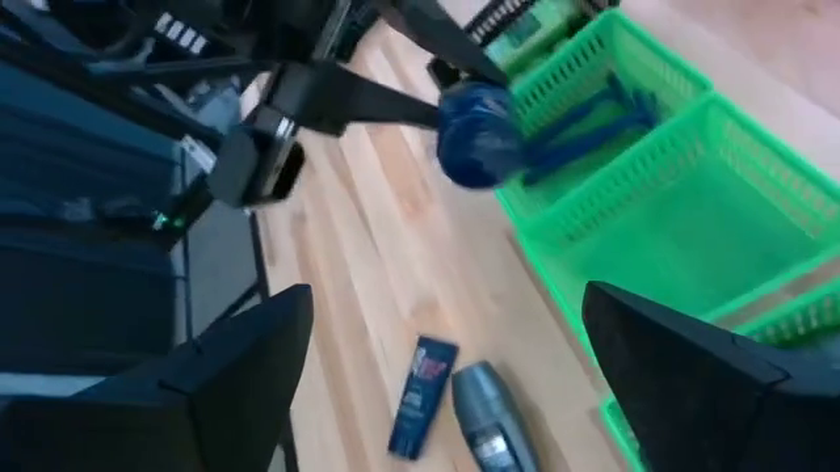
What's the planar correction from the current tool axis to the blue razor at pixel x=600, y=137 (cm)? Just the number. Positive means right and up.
[+13.2, +1.1]
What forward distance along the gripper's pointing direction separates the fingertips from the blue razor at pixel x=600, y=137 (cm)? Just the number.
24.7
